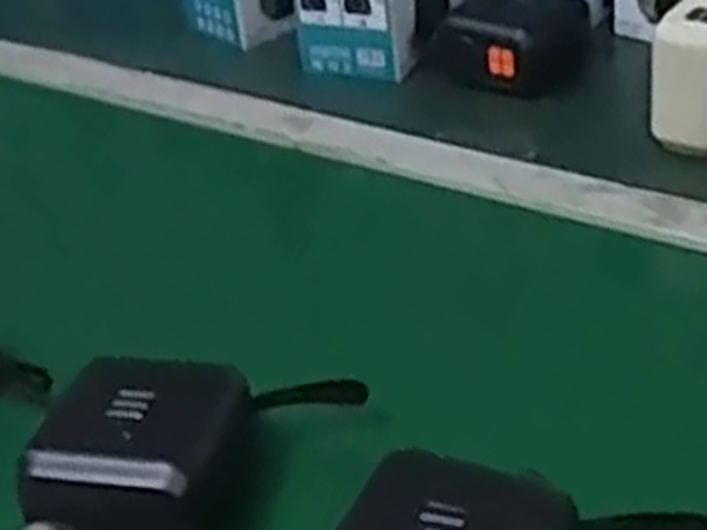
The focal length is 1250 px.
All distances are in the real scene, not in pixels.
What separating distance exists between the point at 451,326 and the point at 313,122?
22.6cm

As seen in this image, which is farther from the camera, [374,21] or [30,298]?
[30,298]

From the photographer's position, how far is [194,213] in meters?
1.030

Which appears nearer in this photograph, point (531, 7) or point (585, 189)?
point (585, 189)

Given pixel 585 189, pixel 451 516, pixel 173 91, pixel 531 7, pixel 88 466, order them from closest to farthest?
pixel 451 516 < pixel 88 466 < pixel 585 189 < pixel 531 7 < pixel 173 91

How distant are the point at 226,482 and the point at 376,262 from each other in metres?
0.462

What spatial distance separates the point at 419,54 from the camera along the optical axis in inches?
38.71

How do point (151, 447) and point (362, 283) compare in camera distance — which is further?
point (362, 283)

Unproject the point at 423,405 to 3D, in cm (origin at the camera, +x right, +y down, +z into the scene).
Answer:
(5.9, 11.8, 104.7)

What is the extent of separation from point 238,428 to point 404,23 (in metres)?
0.454

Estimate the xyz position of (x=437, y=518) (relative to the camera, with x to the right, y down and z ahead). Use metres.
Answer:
(0.033, 0.099, 0.489)

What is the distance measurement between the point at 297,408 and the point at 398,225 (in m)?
0.398

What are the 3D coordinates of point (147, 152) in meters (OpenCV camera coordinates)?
(-0.167, -0.091, 1.006)

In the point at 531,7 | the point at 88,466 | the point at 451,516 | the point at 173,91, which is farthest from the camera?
the point at 173,91

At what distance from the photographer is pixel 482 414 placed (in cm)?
102.9

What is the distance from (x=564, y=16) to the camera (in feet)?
3.005

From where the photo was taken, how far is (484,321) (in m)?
1.012

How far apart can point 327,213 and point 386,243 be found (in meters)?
0.055

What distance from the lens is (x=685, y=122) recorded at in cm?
79.2

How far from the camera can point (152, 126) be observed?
0.997 meters

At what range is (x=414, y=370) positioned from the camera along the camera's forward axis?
3.406ft

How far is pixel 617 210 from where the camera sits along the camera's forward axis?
2.535 feet

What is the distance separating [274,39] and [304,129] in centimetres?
17.8
